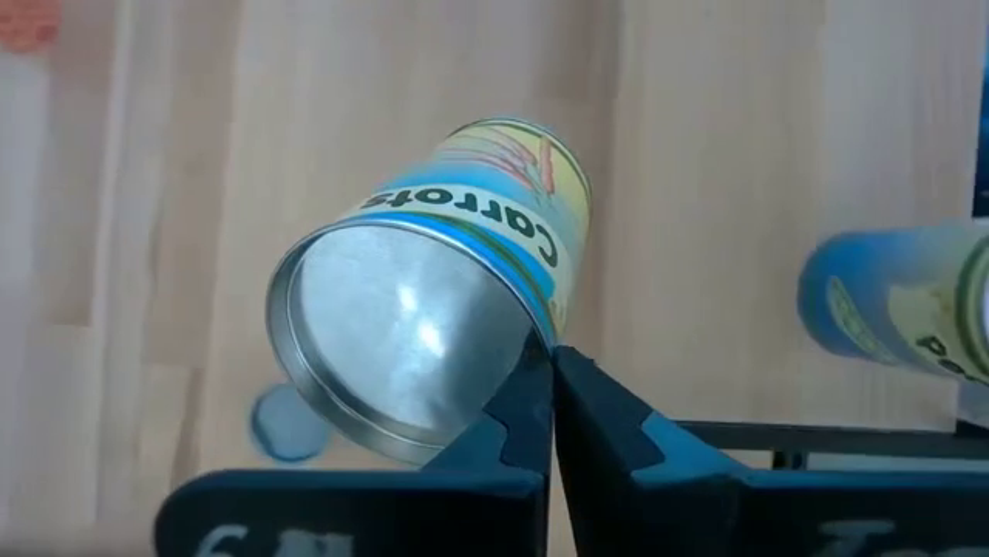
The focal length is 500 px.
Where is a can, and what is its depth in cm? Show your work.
Location: (890, 293)
Edges: (893, 231), (893, 364)
Size in the image = 364 − 231 = 133 px
Real size ≈ 5.9 cm
Depth = focal length × real size / size in the image = 500 × 5.9 / 133 = 22.2 cm
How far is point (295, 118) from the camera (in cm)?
39.7
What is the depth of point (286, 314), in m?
0.12
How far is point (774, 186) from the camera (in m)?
0.26
